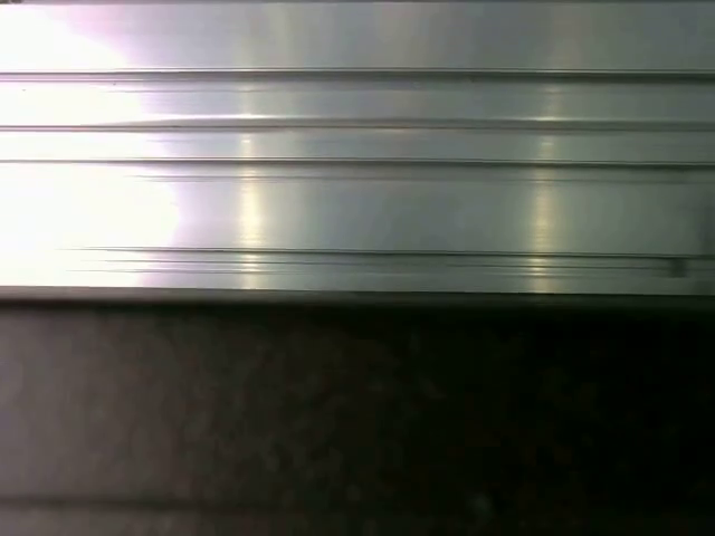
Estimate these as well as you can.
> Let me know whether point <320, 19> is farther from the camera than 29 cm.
no
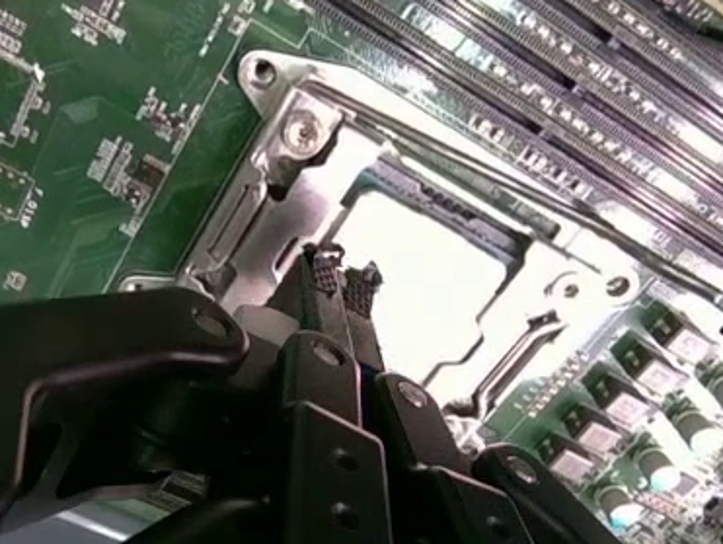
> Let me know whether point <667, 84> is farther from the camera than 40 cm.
no
